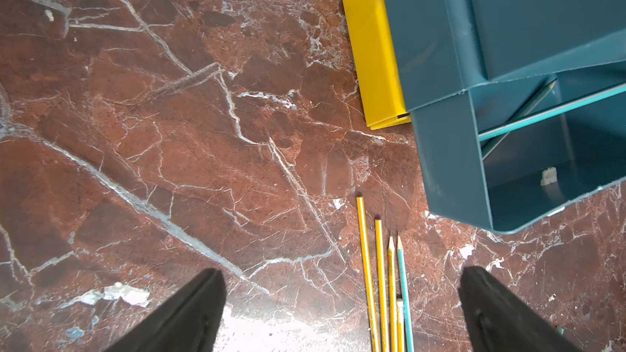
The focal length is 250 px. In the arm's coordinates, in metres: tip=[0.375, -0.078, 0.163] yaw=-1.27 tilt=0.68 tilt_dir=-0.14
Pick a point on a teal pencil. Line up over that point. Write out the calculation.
Teal pencil: pixel (400, 250)
Going straight down, the gripper lands at: (290, 218)
Error right in the image ≈ 0.119 m
Error up in the image ≈ -0.038 m
Image right, in the arm's axes = (cos(yaw), sin(yaw)) = (cos(-1.27), sin(-1.27)) = (0.296, -0.955)
Image up, in the arm's axes = (-sin(yaw), cos(yaw)) = (0.955, 0.296)
Move = error right × image right + error up × image up = 0.119 × (0.296, -0.955) + (-0.038) × (0.955, 0.296) = (-0.001, -0.125) m
Goal = tip + move = (0.375, -0.078) + (-0.001, -0.125) = (0.374, -0.203) m
Length of the move = √((-0.001)² + (-0.125)²) = 0.125 m
Lined up before moving (within 0.02 m)? 0.125 ≥ 0.02, so no
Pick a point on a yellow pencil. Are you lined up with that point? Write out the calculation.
Yellow pencil: pixel (361, 204)
Going straight down, the gripper lands at: (290, 218)
Error right in the image ≈ 0.073 m
Error up in the image ≈ 0.010 m
Image right, in the arm's axes = (cos(yaw), sin(yaw)) = (cos(-1.27), sin(-1.27)) = (0.296, -0.955)
Image up, in the arm's axes = (-sin(yaw), cos(yaw)) = (0.955, 0.296)
Move = error right × image right + error up × image up = 0.073 × (0.296, -0.955) + 0.010 × (0.955, 0.296) = (0.031, -0.067) m
Goal = tip + move = (0.375, -0.078) + (0.031, -0.067) = (0.406, -0.145) m
Length of the move = √(0.031² + (-0.067)²) = 0.074 m
Lined up (within 0.02 m)? 0.074 ≥ 0.02, so no
